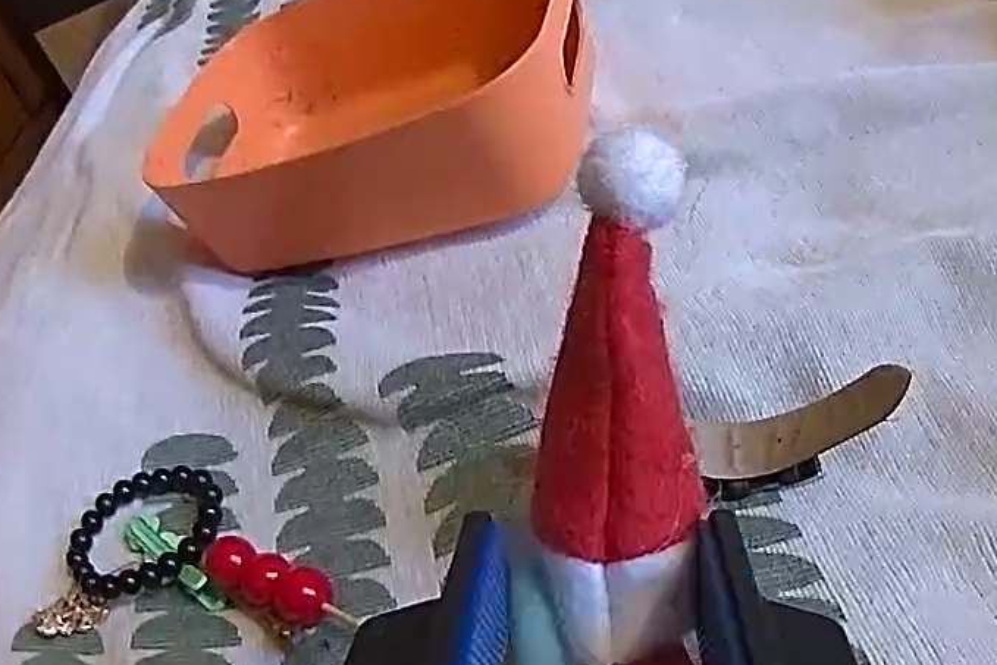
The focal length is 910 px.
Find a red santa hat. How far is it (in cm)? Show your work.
Location: (615, 493)
Edges: (618, 131), (618, 664)
Size in the image = 664 − 131 = 533 px
True size ≈ 6.7 cm
Distance = focal length × true size ÷ size in the image = 910 × 6.7 ÷ 533 = 11.4 cm
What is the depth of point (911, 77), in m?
0.352
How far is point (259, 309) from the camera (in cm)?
37.0
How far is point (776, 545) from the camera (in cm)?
24.4
